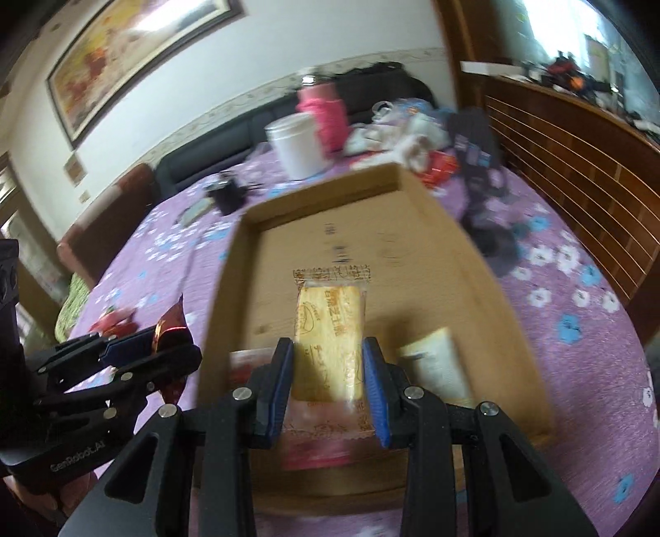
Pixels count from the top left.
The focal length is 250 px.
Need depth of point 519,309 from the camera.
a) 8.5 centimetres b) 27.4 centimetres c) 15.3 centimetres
c

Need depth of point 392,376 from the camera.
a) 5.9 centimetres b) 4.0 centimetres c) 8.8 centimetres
c

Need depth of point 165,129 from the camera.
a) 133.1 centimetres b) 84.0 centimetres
a

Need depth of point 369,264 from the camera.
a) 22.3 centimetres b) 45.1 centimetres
a

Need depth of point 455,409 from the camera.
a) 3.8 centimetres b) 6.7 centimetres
b

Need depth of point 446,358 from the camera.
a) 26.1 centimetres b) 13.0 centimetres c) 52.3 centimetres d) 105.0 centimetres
b

